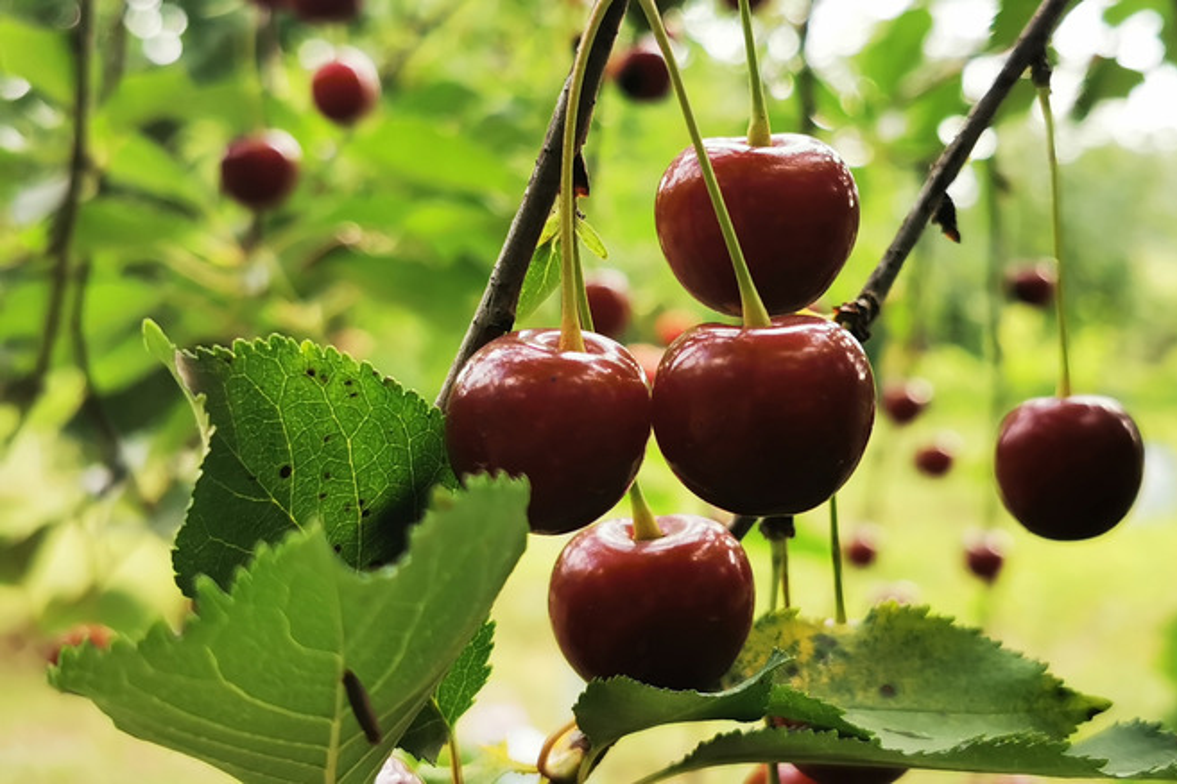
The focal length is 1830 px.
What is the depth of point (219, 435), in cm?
15.9
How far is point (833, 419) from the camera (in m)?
0.167
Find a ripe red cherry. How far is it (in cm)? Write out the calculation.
Pixel: (764, 412)
Edge pixels: (654, 426), (873, 400)
Size in the image = sqrt((873 - 654)**2 + (426 - 400)**2) = 221 px
Physical size ~ 2.0 cm
Distance = focal length * physical size / size in the image = 1830 * 2.0 / 221 = 16.6 cm
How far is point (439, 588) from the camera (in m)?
0.144
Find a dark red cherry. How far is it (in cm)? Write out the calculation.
Pixel: (552, 423)
Edge pixels: (457, 376), (640, 464)
Size in the image = sqrt((640 - 457)**2 + (464 - 376)**2) = 203 px
Physical size ~ 1.8 cm
Distance = focal length * physical size / size in the image = 1830 * 1.8 / 203 = 16.2 cm
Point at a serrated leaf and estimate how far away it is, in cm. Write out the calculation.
Pixel: (903, 684)
Edge pixels: (749, 641), (1104, 709)
Size in the image = sqrt((1104 - 749)**2 + (709 - 641)**2) = 361 px
Physical size ~ 3.7 cm
Distance = focal length * physical size / size in the image = 1830 * 3.7 / 361 = 18.8 cm
